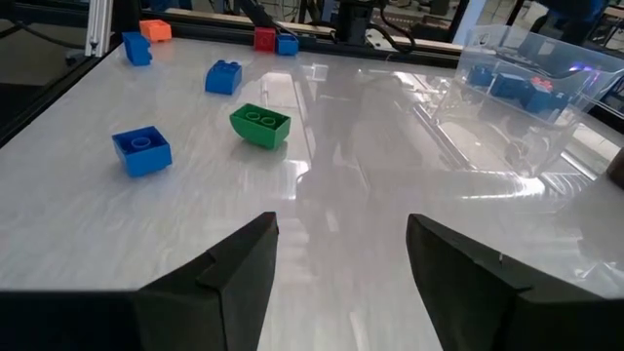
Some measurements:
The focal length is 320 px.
Operator: How much is the distance from point column 493, row 58 to point column 300, row 114 (centimetres)?
Robot: 32.4
Operator: How much is the distance from point column 82, row 164 to point column 606, row 225 (centimetres)?
Robot: 44.6
Operator: How much is the distance from point column 58, row 192 to point column 452, row 40 (centimetres)?
Robot: 270.7
Operator: the depth at point column 58, row 192 (centimetres)?
Robot: 21.8
Operator: What is the distance between the camera and point column 493, row 58 (centimetres)?
Robot: 47.1
Operator: Given point column 300, row 114 and point column 82, row 164, return the one farther from the camera.
Robot: point column 300, row 114
